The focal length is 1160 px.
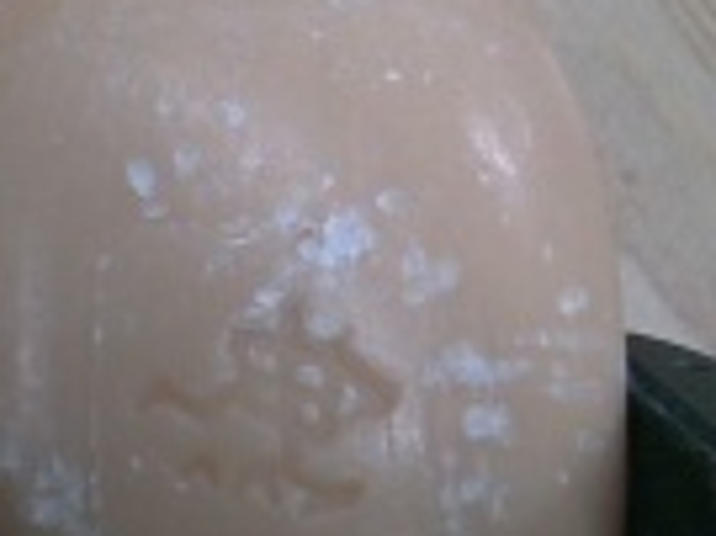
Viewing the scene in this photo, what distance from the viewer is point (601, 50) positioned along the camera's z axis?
12.6cm

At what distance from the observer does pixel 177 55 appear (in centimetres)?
7.6

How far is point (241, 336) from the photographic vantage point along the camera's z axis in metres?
0.073

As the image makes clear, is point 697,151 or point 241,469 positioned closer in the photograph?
point 241,469

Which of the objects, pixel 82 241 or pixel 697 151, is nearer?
pixel 82 241

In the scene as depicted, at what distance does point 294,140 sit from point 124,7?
15mm

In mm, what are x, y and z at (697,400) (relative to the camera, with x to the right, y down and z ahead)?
(24, 10, 88)

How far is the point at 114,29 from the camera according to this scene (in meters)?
0.077

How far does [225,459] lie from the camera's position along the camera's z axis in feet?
0.237

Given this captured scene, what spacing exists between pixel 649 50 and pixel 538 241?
52 mm

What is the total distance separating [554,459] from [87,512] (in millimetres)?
32

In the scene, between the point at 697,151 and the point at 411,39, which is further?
the point at 697,151

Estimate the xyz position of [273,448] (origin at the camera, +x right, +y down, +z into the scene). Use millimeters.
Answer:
(-6, 11, 73)

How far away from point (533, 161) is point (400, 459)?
0.075 feet

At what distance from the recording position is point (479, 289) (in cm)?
7.8

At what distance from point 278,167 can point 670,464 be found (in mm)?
36

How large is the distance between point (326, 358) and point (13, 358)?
0.066 feet

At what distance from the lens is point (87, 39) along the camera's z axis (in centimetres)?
7.7

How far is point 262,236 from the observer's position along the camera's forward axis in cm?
7.4

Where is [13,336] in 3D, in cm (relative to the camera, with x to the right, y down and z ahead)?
(-2.2, 0.4, 7.2)

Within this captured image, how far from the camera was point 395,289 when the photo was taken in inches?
2.99
